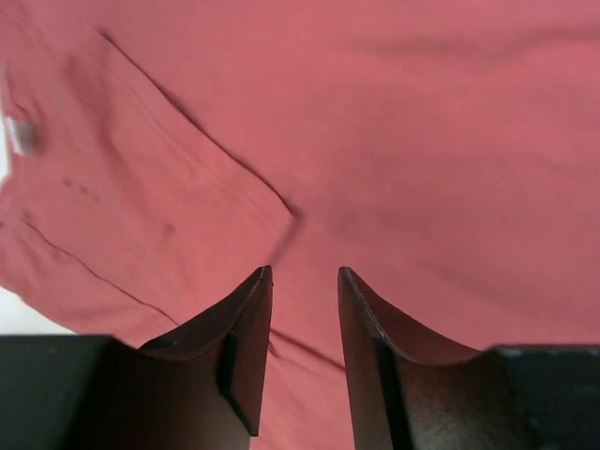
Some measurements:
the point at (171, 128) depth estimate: 240 millimeters
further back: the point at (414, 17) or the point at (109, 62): the point at (109, 62)
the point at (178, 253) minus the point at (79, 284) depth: -48 millimeters
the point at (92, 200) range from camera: 277 millimeters
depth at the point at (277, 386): 257 millimeters
